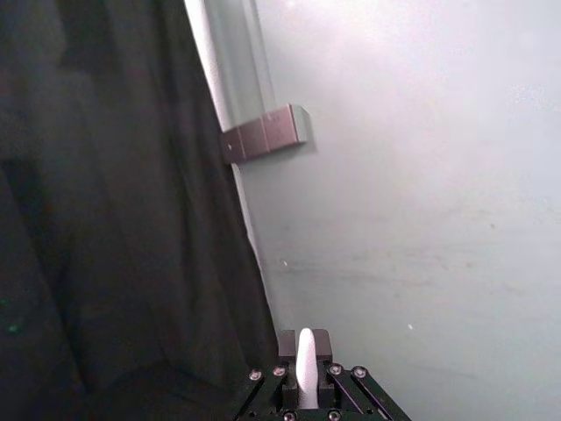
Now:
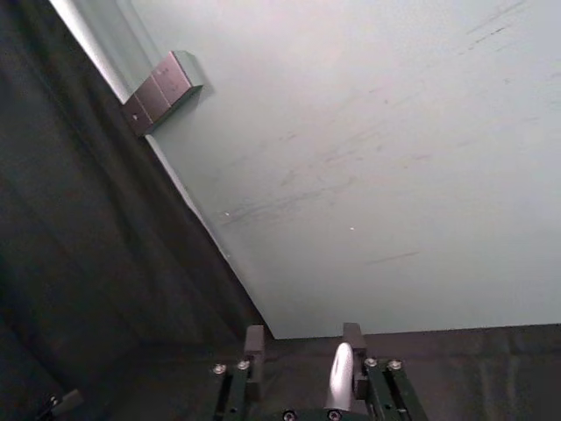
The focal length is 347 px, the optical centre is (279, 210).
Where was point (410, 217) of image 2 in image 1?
[479, 341]
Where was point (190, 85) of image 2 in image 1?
[296, 139]
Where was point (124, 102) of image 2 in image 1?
[224, 130]
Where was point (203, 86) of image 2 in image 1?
[307, 142]
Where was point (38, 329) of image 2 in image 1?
[82, 320]
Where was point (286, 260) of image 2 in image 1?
[329, 328]
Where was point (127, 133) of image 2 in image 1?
[217, 159]
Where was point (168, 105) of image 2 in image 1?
[267, 149]
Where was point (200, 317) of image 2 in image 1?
[226, 352]
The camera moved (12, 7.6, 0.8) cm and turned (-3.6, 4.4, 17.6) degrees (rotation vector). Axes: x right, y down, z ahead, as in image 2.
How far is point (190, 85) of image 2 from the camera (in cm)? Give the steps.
Same point in image 1: (296, 139)
Lens distortion: small
Without the rotation = (296, 139) rotated by (3.6, -4.4, -17.6) degrees = (244, 118)
Parallax in x = 244 - 190 = 54 px
Pixels from centre = 244 - 279 = -35 px
Depth = (focal length × move right - pixels from centre × move ahead) / parallax = (347 × 12 - (-35) × 0.8) / 54 = (4164 - (-28)) / 54 = 4192 / 54 = 77.6 cm
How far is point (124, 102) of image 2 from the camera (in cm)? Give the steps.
Same point in image 1: (224, 130)
Lens distortion: small
Without the rotation = (224, 130) rotated by (3.6, -4.4, -17.6) degrees = (170, 131)
Parallax in x = 170 - 124 = 46 px
Pixels from centre = 170 - 279 = -109 px
Depth = (focal length × move right - pixels from centre × move ahead) / parallax = (347 × 12 - (-109) × 0.8) / 46 = (4164 - (-87.2)) / 46 = 4251.2 / 46 = 92.4 cm
